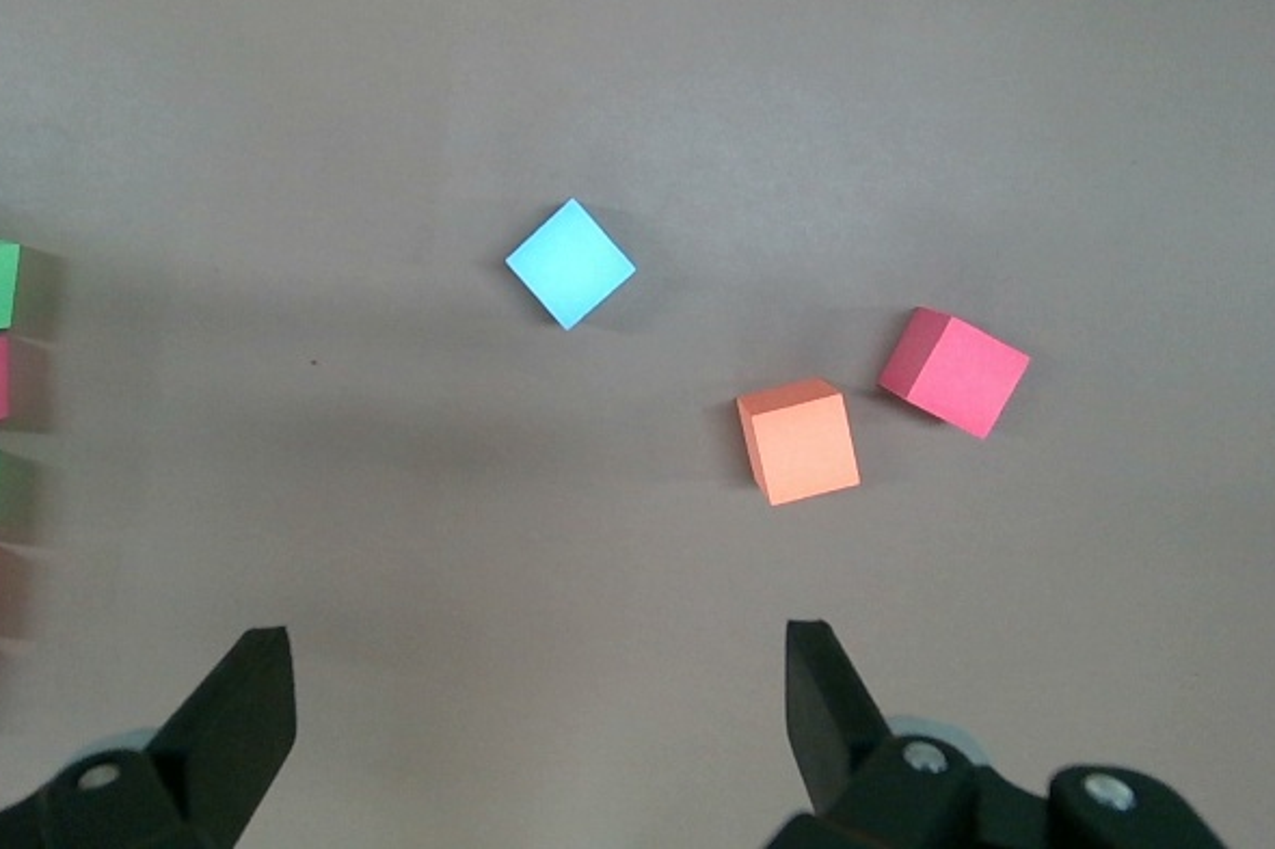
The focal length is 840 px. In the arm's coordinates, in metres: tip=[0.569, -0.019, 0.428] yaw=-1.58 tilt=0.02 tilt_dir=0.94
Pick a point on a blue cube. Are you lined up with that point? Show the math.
Blue cube: at (571, 266)
Spot straight below the gripper: (585, 355)
Error right in the image ~ -0.007 m
Error up in the image ~ 0.064 m
Image right, in the arm's axes = (cos(yaw), sin(yaw)) = (cos(-1.58), sin(-1.58)) = (-0.009, -1.000)
Image up, in the arm's axes = (-sin(yaw), cos(yaw)) = (1.000, -0.009)
Move = error right * image right + error up * image up = -0.007 * (-0.009, -1.000) + 0.064 * (1.000, -0.009) = (0.064, 0.006) m
Goal = tip + move = (0.569, -0.019) + (0.064, 0.006) = (0.633, -0.013) m
Distance to move = sqrt(0.064**2 + 0.006**2) = 0.064 m
Lined up (within 0.02 m)? 0.064 >= 0.02, so no
